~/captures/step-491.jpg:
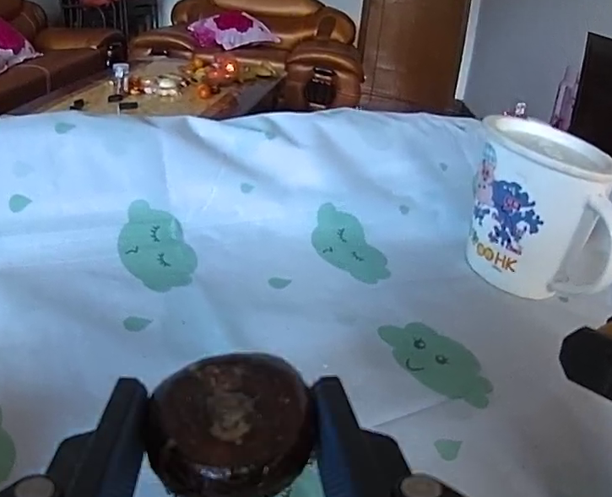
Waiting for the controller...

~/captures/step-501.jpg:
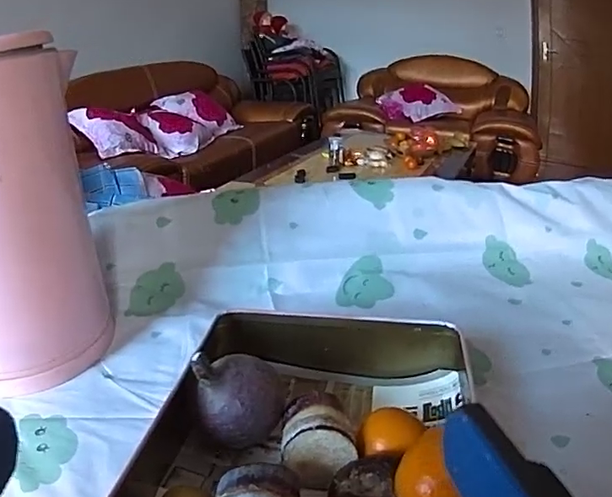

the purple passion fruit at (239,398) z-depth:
243 millimeters.
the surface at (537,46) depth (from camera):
3802 millimeters.
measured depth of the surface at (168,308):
402 millimeters.
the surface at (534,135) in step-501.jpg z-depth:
3207 millimeters.
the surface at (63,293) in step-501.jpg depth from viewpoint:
310 millimeters.
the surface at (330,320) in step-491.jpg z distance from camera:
266 millimeters.
